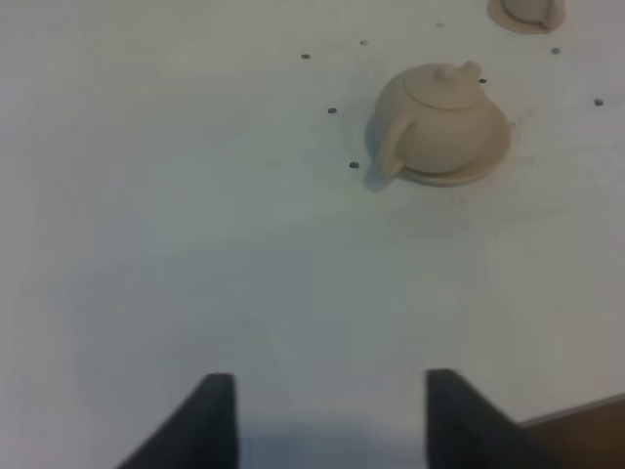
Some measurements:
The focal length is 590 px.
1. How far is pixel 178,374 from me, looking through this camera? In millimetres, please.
Pixel 178,374 has a depth from the camera of 379 mm.
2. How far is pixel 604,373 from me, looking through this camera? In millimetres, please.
Pixel 604,373 has a depth from the camera of 374 mm.
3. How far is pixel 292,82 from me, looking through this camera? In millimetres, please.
Pixel 292,82 has a depth from the camera of 524 mm.
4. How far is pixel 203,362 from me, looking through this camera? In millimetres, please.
Pixel 203,362 has a depth from the camera of 383 mm.
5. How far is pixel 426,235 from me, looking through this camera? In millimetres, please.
Pixel 426,235 has a depth from the camera of 433 mm.
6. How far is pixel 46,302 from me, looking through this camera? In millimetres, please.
Pixel 46,302 has a depth from the camera of 409 mm.
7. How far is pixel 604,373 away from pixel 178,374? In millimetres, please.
The distance separating pixel 604,373 and pixel 178,374 is roughly 267 mm.
